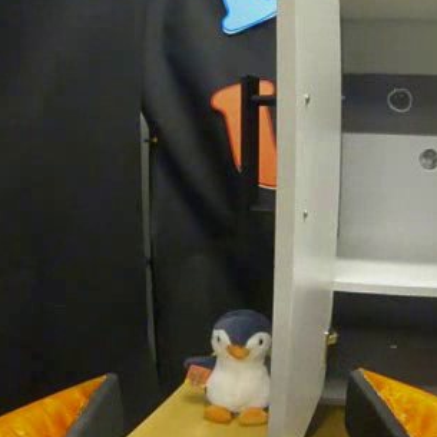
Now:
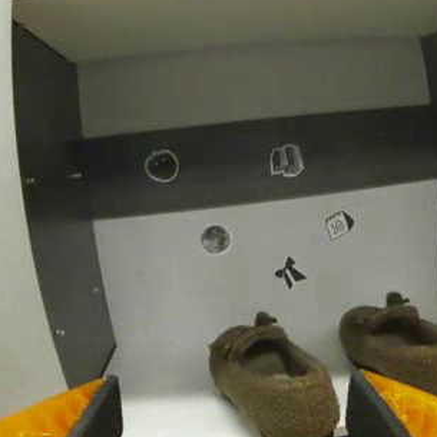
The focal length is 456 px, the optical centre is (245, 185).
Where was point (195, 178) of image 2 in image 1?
[422, 112]
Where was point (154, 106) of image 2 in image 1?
[400, 58]
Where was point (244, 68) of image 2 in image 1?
out of view
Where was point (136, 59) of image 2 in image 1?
[390, 23]
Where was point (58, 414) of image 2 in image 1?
on the gripper
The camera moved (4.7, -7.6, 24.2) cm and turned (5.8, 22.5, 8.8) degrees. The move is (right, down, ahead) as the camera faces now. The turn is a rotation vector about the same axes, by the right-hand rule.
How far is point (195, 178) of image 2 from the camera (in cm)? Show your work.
Match in image 1: (422, 112)
Lens distortion: too large to triangulate
Depth by eye ~ 59.4 cm
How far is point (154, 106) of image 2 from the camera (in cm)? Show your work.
Match in image 1: (400, 58)
Lens distortion: too large to triangulate
Depth by eye ~ 58.4 cm
